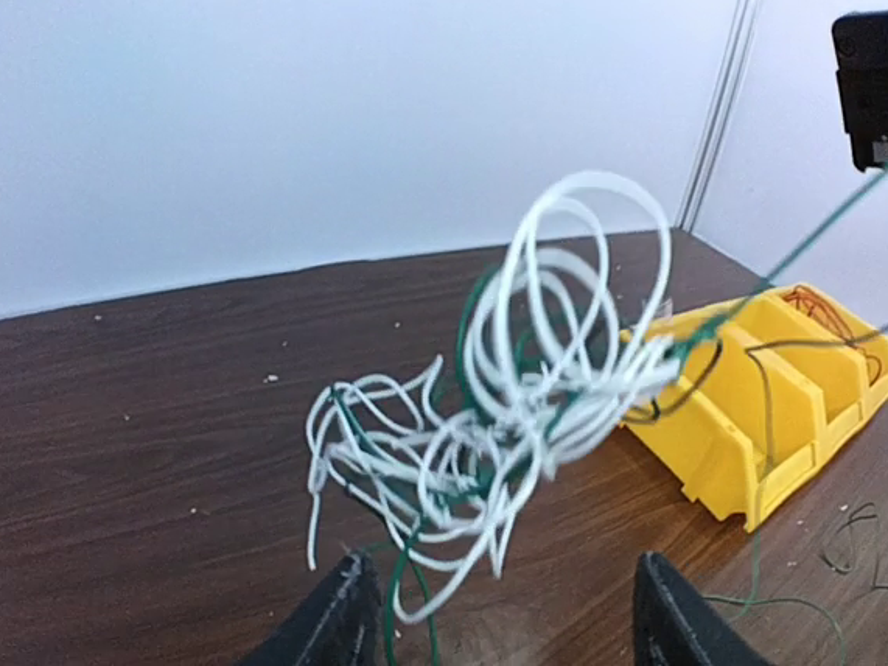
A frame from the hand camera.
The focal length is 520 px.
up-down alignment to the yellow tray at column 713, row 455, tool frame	Down 0.150 m
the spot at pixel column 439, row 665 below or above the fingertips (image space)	Below
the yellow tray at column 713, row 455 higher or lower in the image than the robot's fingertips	Higher
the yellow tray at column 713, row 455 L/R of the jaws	Right
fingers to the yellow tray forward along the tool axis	0.208 m
